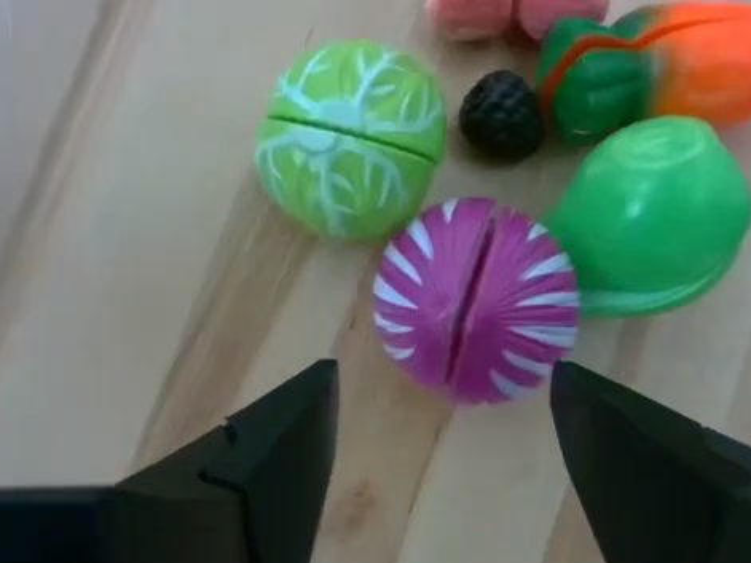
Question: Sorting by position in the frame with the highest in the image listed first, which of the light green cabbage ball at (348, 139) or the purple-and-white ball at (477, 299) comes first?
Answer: the light green cabbage ball

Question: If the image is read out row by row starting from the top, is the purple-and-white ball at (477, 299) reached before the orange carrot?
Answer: no

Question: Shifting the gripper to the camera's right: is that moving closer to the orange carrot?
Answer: yes

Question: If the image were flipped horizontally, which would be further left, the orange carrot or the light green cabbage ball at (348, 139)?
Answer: the orange carrot

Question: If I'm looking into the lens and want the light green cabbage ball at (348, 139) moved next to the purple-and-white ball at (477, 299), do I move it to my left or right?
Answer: left

